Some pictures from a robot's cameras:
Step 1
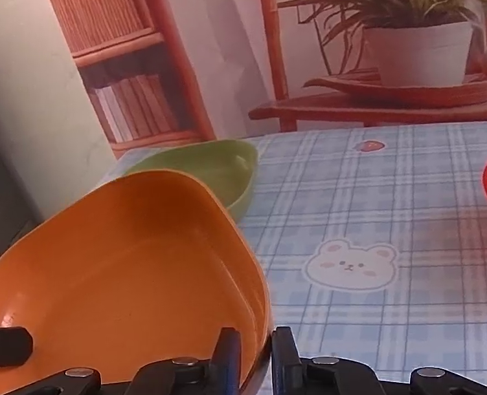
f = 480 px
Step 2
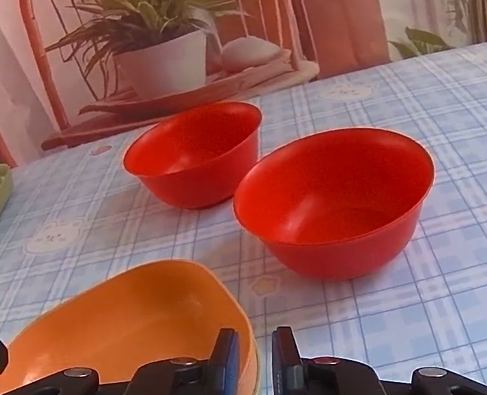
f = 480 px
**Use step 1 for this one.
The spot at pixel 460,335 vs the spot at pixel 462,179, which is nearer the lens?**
The spot at pixel 460,335

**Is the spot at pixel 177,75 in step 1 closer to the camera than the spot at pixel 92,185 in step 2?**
No

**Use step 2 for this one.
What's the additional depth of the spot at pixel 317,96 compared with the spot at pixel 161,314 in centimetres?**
~26.1cm

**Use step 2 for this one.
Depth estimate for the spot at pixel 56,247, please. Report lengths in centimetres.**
~45.1cm

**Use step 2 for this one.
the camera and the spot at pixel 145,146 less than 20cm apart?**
No

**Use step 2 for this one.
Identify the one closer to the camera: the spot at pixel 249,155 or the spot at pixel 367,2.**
The spot at pixel 249,155

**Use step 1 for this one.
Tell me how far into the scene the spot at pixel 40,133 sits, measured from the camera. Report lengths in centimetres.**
~135.6cm

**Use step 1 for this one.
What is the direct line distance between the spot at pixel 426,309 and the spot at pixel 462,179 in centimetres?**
~15.6cm

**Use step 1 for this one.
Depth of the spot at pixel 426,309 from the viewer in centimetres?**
~31.2cm

